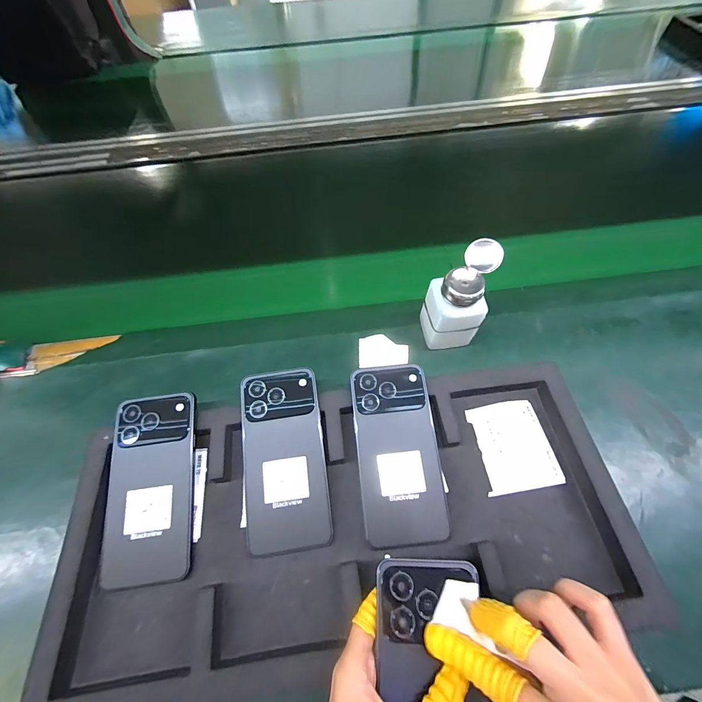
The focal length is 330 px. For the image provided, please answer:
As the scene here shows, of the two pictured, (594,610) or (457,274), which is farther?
(457,274)

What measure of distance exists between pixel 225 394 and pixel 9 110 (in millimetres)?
1930

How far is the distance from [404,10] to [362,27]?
24.9 centimetres

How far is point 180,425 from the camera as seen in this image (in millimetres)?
324

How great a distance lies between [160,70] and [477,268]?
269.4 cm

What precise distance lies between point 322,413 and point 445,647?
195mm

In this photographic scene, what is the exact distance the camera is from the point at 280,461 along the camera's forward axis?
0.312m

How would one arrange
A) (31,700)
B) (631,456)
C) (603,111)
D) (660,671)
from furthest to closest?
(603,111) > (631,456) > (660,671) > (31,700)

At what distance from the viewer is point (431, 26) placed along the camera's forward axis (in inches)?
70.41

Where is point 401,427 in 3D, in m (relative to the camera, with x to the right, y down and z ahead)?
(0.049, 0.074, 0.322)

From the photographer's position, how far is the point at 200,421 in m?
0.332

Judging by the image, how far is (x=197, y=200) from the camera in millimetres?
628

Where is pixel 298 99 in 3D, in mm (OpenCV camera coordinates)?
(-349, -1650, 2113)

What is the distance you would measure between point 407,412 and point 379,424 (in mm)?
30

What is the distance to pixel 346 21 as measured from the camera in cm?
187.2

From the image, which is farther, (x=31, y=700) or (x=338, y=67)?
(x=338, y=67)

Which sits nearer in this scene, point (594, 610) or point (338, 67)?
point (594, 610)

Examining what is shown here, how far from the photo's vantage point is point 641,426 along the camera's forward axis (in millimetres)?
349

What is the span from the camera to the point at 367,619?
241 mm

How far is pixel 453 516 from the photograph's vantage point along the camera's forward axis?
0.307 m

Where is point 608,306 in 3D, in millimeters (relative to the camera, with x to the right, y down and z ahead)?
(328, -57, 419)

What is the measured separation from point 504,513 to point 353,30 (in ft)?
8.555

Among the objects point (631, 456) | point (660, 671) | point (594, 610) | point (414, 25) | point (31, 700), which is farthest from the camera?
point (414, 25)
